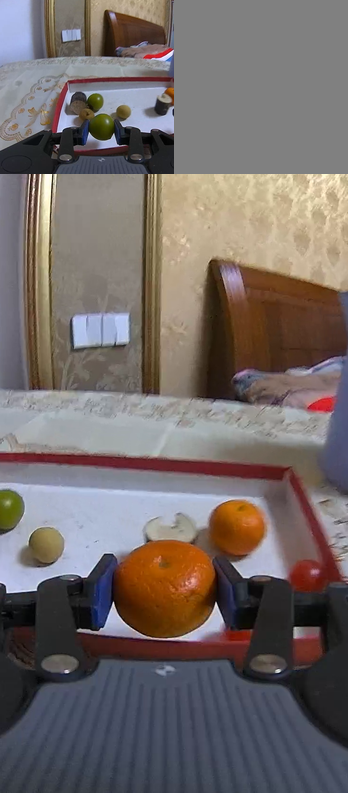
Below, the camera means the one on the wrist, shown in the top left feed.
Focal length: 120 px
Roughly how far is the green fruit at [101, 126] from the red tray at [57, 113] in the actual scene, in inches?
About 4.0 in

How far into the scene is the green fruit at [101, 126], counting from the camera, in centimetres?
About 12.8 cm

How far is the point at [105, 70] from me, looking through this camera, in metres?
About 0.444 m

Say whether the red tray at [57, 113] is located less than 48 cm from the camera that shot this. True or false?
True

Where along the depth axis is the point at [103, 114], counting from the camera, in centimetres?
About 13.9 cm

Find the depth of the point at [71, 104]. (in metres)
About 0.229 m

